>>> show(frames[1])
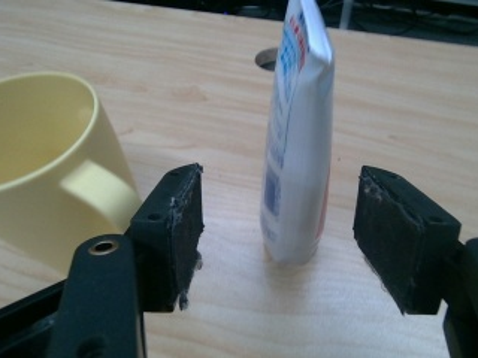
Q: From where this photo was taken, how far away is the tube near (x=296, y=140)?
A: 122mm.
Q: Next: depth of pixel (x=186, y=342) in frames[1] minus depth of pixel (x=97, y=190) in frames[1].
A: 44mm.
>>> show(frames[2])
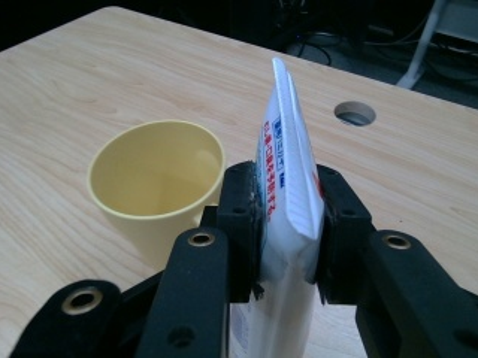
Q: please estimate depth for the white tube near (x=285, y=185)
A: 81mm.
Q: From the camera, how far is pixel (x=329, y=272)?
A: 78mm.
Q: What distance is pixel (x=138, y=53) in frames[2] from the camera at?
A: 519mm.
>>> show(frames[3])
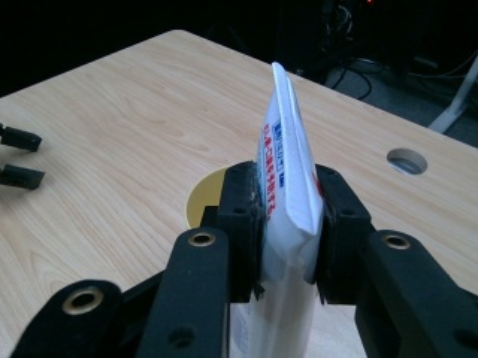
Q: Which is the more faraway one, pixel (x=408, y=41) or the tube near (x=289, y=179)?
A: Pixel (x=408, y=41).
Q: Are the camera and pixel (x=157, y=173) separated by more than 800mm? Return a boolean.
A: False
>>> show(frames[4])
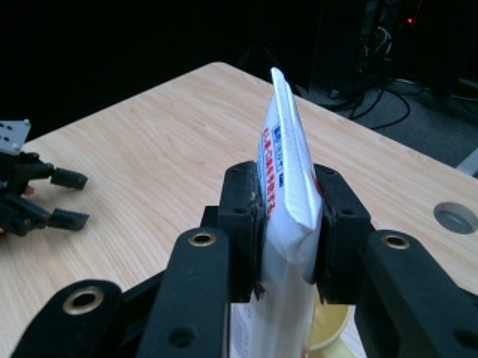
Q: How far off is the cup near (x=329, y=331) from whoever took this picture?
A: 204mm.
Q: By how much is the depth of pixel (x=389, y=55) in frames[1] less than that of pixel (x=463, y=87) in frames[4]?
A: 1408mm.
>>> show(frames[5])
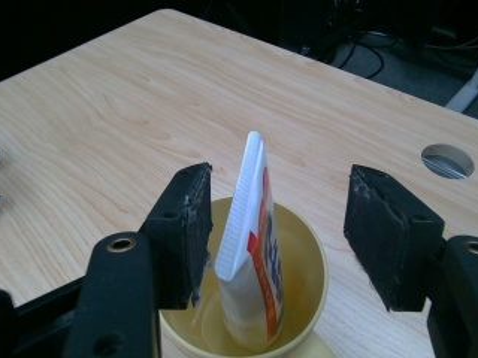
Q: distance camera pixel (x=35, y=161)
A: 367mm.
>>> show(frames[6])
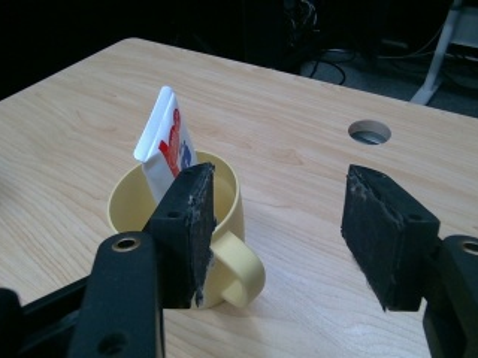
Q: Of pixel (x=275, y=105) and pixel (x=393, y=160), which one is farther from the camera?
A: Pixel (x=275, y=105).
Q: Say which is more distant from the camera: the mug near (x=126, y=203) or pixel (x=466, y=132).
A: Pixel (x=466, y=132).
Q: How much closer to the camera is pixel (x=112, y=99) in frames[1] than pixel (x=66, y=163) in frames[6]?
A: 79mm.
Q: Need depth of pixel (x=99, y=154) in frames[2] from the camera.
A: 214mm.
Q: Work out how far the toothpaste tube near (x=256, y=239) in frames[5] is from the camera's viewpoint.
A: 109mm.
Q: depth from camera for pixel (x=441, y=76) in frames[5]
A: 1494mm.
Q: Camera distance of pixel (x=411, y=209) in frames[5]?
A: 74mm.
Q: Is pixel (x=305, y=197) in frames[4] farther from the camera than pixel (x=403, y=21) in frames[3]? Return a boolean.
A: False
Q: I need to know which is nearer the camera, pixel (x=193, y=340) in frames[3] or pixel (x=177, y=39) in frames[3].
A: Pixel (x=193, y=340) in frames[3].
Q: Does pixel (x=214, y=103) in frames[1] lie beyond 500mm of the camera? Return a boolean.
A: False
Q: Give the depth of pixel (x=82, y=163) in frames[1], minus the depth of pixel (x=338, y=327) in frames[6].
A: -89mm.
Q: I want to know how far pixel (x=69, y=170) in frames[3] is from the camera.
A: 412mm.
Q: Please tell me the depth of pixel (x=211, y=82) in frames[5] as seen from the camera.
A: 441mm.
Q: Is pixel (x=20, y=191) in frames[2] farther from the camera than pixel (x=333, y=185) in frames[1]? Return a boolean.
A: True
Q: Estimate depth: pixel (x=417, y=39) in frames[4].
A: 1684mm.
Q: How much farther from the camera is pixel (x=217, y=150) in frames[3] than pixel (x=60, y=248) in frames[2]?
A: 140mm.
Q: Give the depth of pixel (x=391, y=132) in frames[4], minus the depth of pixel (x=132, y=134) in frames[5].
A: 1161mm.
